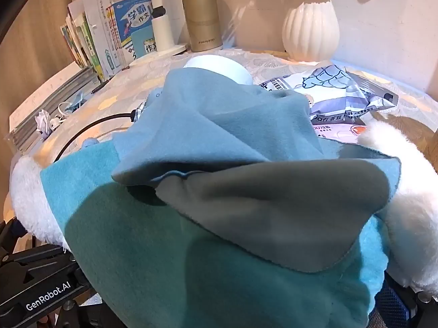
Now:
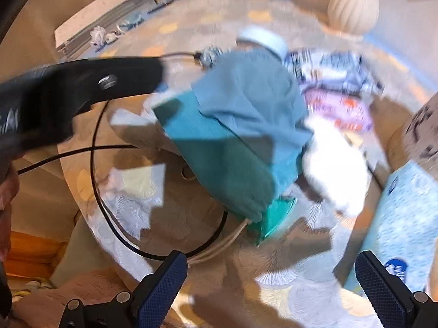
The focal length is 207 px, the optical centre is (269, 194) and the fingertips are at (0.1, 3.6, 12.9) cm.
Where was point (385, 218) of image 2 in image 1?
out of view
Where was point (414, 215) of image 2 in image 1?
out of view
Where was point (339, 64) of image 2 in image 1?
[331, 81]
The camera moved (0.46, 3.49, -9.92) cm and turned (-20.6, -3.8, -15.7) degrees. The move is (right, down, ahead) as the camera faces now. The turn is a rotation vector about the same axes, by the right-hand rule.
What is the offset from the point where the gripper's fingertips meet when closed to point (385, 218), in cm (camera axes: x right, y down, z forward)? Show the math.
Same point in image 1: out of view, so can't triangulate
Estimated depth ≈ 16.3 cm
Right of the camera ≈ 10.4 cm
Down from the camera ≈ 2.2 cm
Offset = (right, down, depth) - fingertips = (10.4, 2.2, 16.3) - (0.1, 3.6, 12.9) = (10.3, -1.4, 3.4) cm
Between the fingers? no
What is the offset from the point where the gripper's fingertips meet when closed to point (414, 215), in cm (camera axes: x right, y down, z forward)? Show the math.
Same point in image 1: out of view, so can't triangulate
Estimated depth ≈ 14.6 cm
Right of the camera ≈ 12.5 cm
Down from the camera ≈ 1.9 cm
Offset = (right, down, depth) - fingertips = (12.5, 1.9, 14.6) - (0.1, 3.6, 12.9) = (12.4, -1.7, 1.7) cm
Between the fingers? no
